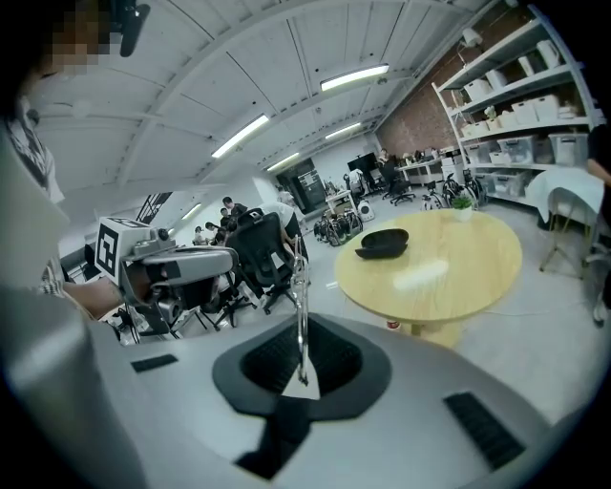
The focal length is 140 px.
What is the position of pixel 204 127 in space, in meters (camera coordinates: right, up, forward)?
(-1.655, 1.878, 1.711)

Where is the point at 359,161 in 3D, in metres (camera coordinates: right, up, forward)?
(2.007, 2.945, 4.759)

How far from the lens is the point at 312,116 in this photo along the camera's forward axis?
9.484ft

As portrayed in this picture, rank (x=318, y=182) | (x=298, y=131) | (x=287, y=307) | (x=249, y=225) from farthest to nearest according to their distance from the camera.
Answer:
(x=318, y=182)
(x=298, y=131)
(x=287, y=307)
(x=249, y=225)

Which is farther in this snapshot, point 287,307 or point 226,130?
point 226,130

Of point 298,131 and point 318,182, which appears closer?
point 298,131

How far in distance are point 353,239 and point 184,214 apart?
6.005 meters

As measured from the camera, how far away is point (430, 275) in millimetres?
261

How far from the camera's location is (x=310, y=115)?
9.254 ft

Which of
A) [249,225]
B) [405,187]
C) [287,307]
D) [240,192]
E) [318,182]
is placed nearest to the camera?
[249,225]

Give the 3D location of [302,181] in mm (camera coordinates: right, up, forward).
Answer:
(-108, 2096, 4860)

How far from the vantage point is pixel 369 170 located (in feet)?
15.716

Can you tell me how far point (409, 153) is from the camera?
11.288 ft

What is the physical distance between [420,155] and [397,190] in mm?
1408

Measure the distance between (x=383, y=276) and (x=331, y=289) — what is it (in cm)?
129.5

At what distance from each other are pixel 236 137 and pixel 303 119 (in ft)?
6.387

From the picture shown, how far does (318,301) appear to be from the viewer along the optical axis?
147.9 centimetres

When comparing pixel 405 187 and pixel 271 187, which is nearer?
pixel 405 187

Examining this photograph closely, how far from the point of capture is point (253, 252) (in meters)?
1.317

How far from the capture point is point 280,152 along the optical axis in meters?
4.260

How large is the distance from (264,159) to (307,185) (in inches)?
68.16

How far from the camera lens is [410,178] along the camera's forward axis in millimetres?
3828

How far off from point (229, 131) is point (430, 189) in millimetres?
3448
